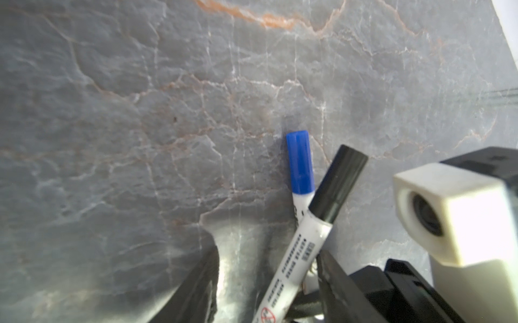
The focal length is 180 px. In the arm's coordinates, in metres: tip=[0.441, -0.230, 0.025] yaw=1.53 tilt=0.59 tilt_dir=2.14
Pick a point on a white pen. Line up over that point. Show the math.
White pen: pixel (297, 260)
Where the gripper would land: (248, 247)
Error right in the picture ≈ 0.014 m
Error up in the picture ≈ 0.005 m, ignoring height (the point only appears below the landing spot because of the viewpoint)
Picture right, in the arm's axes = (cos(yaw), sin(yaw)) = (cos(1.53), sin(1.53)) = (0.041, 0.999)
Picture up, in the arm's axes = (-sin(yaw), cos(yaw)) = (-0.999, 0.041)
Move = error right × picture right + error up × picture up = 0.014 × (0.041, 0.999) + 0.005 × (-0.999, 0.041) = (-0.004, 0.014) m
Target = tip + move = (0.441, -0.230) + (-0.004, 0.014) = (0.437, -0.216) m
Distance to move = √((-0.004)² + 0.014²) = 0.015 m
Lined up before moving (within 0.02 m)? 0.015 < 0.02, so yes
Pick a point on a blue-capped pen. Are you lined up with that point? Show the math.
Blue-capped pen: pixel (299, 162)
Where the gripper would land: (248, 247)
Error right in the picture ≈ 0.028 m
Error up in the picture ≈ 0.047 m
Picture right, in the arm's axes = (cos(yaw), sin(yaw)) = (cos(1.53), sin(1.53)) = (0.041, 0.999)
Picture up, in the arm's axes = (-sin(yaw), cos(yaw)) = (-0.999, 0.041)
Move = error right × picture right + error up × picture up = 0.028 × (0.041, 0.999) + 0.047 × (-0.999, 0.041) = (-0.046, 0.030) m
Target = tip + move = (0.441, -0.230) + (-0.046, 0.030) = (0.395, -0.200) m
Distance to move = √((-0.046)² + 0.030²) = 0.055 m
Lined up (within 0.02 m)? 0.055 ≥ 0.02, so no
